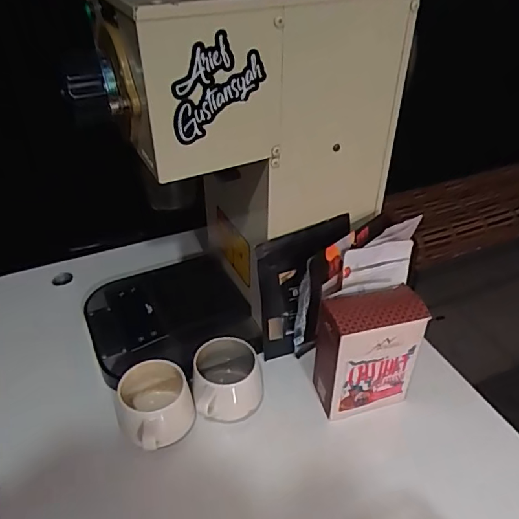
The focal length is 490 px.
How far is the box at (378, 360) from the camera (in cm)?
61.2
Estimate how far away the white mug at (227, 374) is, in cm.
62.3
